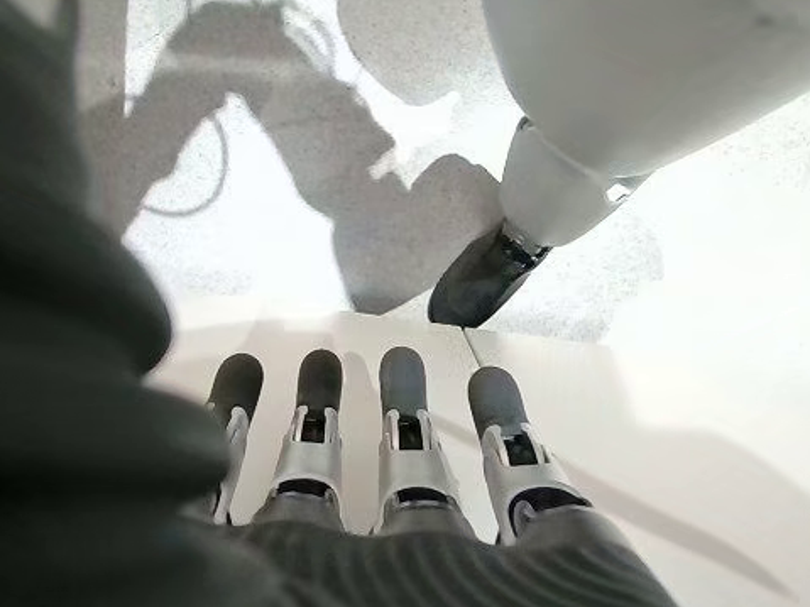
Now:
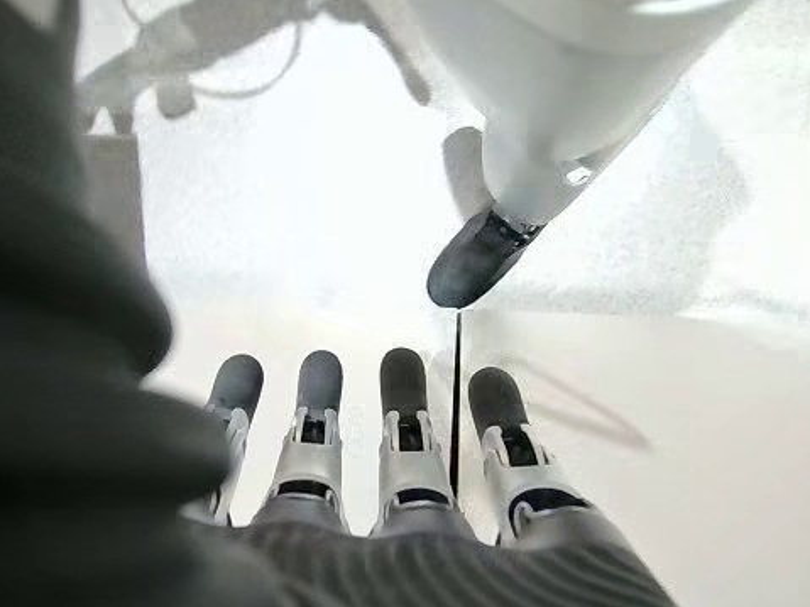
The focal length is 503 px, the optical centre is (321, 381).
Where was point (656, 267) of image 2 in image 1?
[654, 305]
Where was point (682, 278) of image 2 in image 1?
[678, 317]
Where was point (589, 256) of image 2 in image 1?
[589, 287]
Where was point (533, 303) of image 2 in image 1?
[531, 330]
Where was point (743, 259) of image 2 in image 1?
[738, 304]
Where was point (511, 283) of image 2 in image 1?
[510, 308]
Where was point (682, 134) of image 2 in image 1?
[687, 176]
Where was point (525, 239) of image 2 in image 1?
[532, 261]
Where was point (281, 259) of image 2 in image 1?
[271, 261]
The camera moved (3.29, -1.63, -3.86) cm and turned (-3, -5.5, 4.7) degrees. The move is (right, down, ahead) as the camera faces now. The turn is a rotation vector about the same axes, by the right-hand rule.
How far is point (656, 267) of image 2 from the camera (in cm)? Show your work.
In image 1: (654, 305)
Lens distortion: small
With the camera's turn undone = (654, 305) rotated by (3, 5.5, -4.7) degrees = (723, 240)
Shift in x = 723 - 656 = 67 px
Pixels from centre = 723 - 321 = 402 px
Depth = (focal length * move right - pixels from centre * move ahead) / shift = (503 * 3.29 - 402 * (-3.86)) / 67 = (1654.87 - (-1551.72)) / 67 = 3206.59 / 67 = 47.9 cm
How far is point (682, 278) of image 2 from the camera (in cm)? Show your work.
In image 1: (678, 317)
Lens distortion: small
With the camera's turn undone = (678, 317) rotated by (3, 5.5, -4.7) degrees = (752, 250)
Shift in x = 752 - 682 = 70 px
Pixels from centre = 752 - 321 = 431 px
Depth = (focal length * move right - pixels from centre * move ahead) / shift = (503 * 3.29 - 431 * (-3.86)) / 70 = (1654.87 - (-1663.66)) / 70 = 3318.53 / 70 = 47.4 cm
